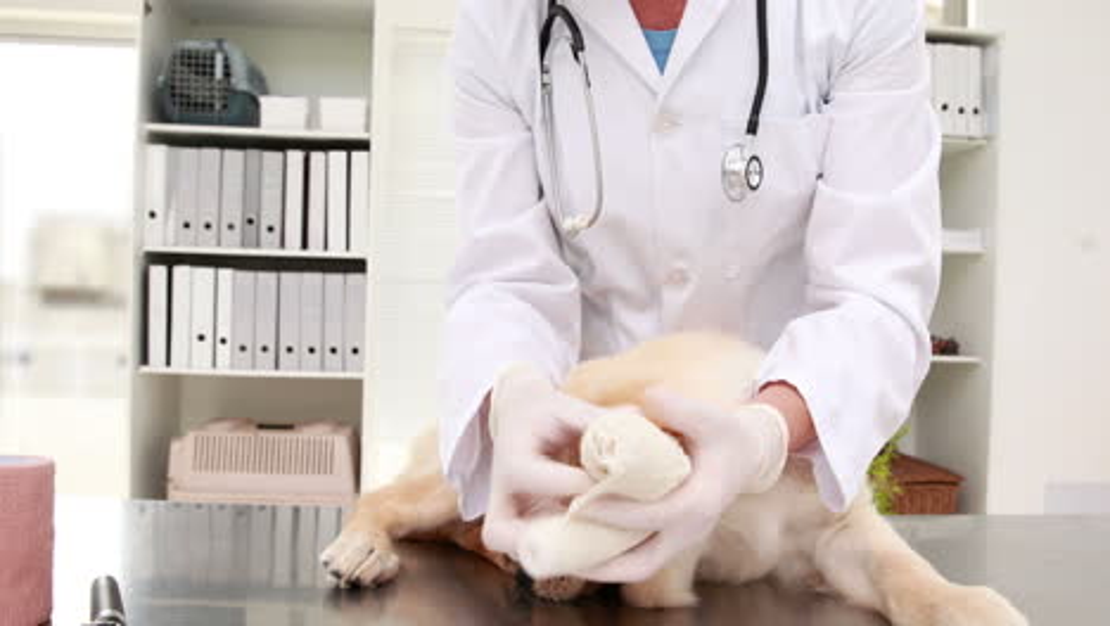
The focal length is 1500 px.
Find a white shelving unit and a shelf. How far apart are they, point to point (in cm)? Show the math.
White shelving unit: at (964, 297), depth ~ 495.8 cm
Shelf: at (247, 373), depth ~ 473.9 cm
Difference across the image ~ 232.8 cm
Depth difference = 495.8 - 473.9 = 21.9 cm
Distance = sqrt(difference across the image**2 + depth difference**2) = sqrt(232.8**2 + 21.9**2) = 233.8 cm
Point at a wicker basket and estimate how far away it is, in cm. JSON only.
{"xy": [923, 487], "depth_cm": 476.9}
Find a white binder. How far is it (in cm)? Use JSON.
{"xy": [157, 316], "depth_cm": 471.5}
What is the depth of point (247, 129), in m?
4.71
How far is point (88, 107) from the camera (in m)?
5.16
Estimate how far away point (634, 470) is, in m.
2.31
